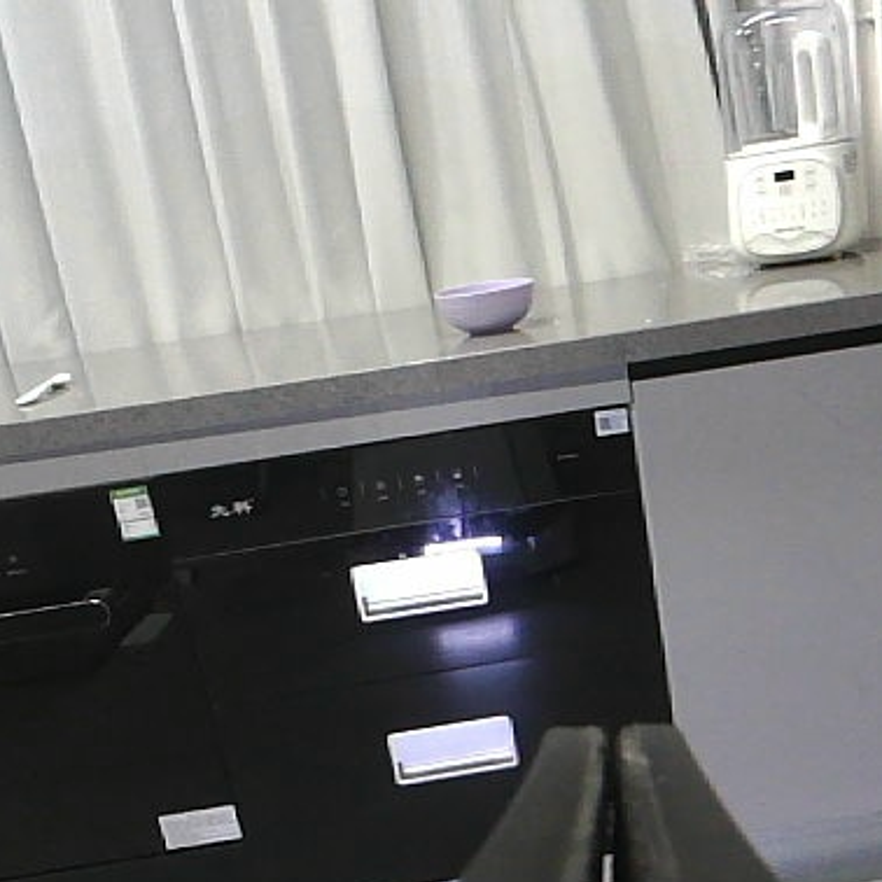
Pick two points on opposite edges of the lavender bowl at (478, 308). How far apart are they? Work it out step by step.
Real size ≈ 11.5 cm
Edge pixels: (441, 313), (531, 303)
Size in the image = √((531 - 441)² + (313 - 303)²) = 91 px
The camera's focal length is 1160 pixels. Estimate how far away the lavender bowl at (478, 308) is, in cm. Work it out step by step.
Depth = focal length · real size / size in the image = 1160 · 11.5 / 91 = 146.6 cm
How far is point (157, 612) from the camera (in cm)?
144.4
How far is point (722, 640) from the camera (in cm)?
150.9
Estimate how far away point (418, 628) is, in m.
1.477
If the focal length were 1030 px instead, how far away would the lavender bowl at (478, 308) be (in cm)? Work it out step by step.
Depth = focal length · real size / size in the image = 1030 · 11.5 / 91 = 130.2 cm
